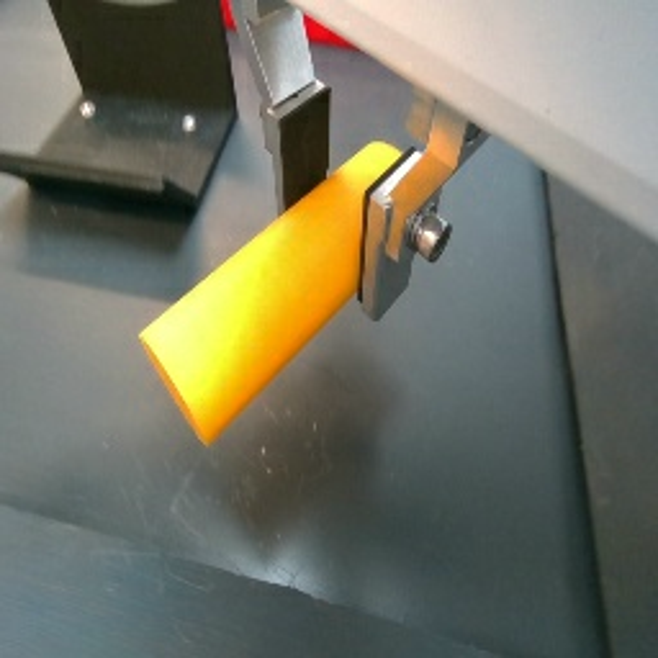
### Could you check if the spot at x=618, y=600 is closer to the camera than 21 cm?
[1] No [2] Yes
[2]

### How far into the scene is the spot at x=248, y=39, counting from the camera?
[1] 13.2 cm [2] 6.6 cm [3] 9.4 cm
[1]

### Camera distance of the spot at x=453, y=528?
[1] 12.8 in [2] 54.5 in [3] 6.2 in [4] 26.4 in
[3]

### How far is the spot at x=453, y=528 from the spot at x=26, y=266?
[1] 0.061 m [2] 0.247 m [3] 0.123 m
[2]

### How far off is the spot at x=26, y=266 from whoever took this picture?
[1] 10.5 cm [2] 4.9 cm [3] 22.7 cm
[3]

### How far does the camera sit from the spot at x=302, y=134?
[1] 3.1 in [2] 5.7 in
[2]

